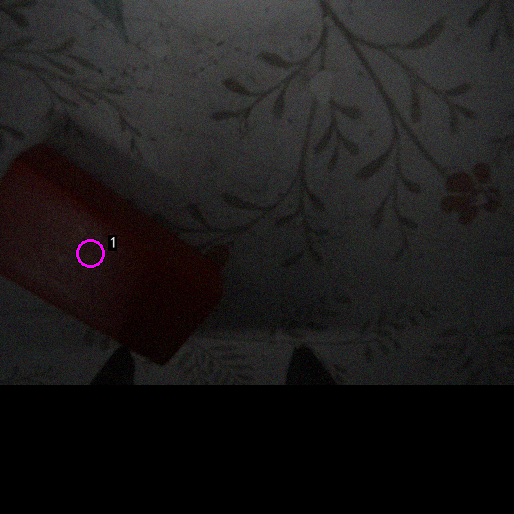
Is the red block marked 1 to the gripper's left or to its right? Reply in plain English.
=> The lateral correction needed for the red block marked 1 is to the left.
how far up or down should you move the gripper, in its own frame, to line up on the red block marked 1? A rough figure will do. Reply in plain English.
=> Relative to where the jaws point in the wrist view, the red block marked 1 is 0.04 m up.
